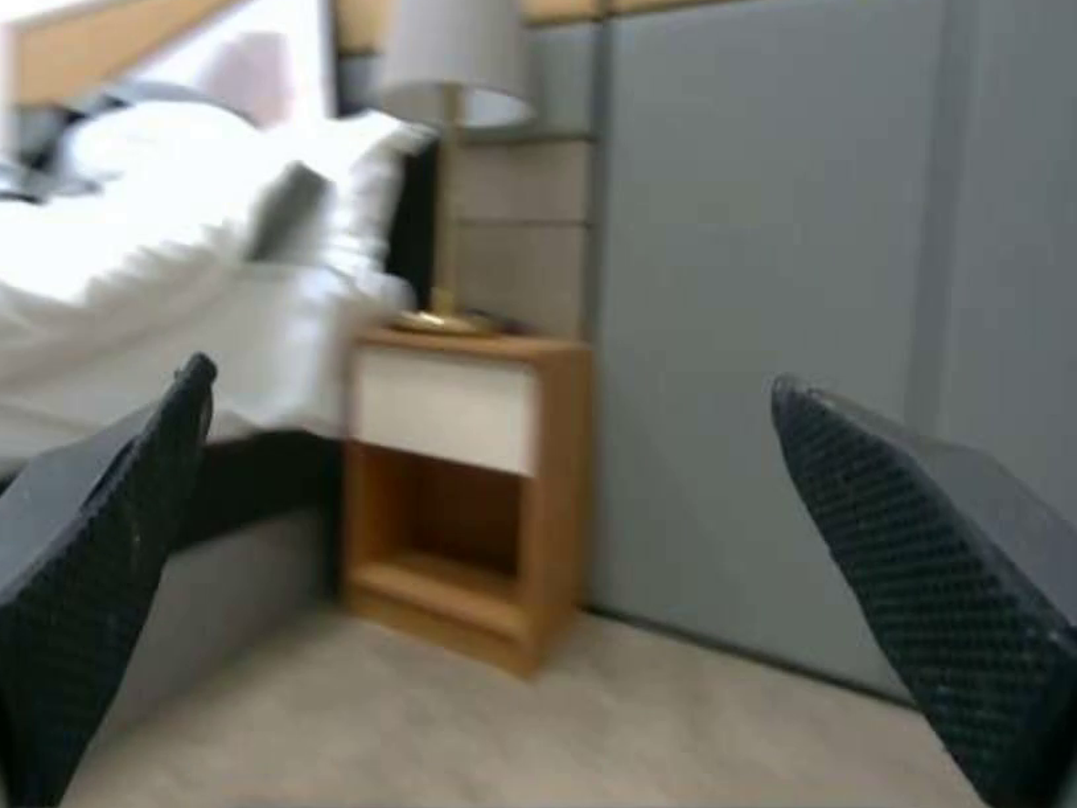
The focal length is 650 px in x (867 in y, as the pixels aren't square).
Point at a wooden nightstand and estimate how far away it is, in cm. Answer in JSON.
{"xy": [468, 447], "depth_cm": 111.8}
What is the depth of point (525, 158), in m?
1.345
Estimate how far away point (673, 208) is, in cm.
121.2
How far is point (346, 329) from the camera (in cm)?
121.4
